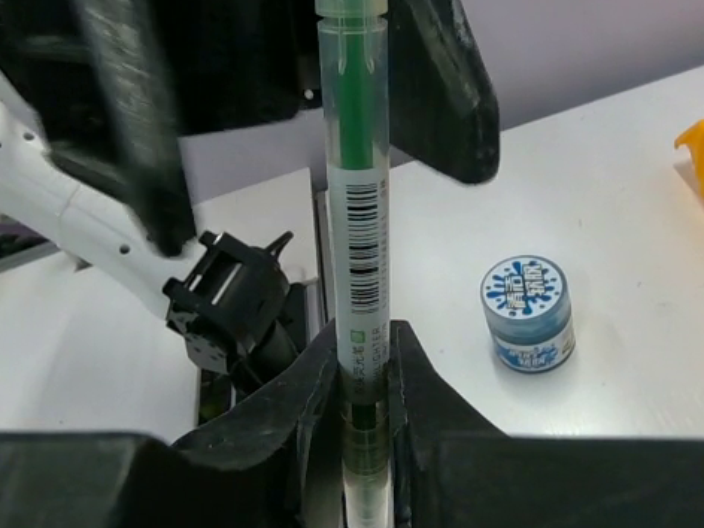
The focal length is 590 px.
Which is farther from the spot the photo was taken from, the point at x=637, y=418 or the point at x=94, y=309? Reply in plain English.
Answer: The point at x=94, y=309 is more distant.
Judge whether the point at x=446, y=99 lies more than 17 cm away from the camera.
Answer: nope
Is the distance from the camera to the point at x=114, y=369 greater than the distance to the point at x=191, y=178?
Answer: nope
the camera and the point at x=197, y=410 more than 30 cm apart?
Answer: yep
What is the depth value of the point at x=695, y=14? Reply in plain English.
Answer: About 63.2 cm.
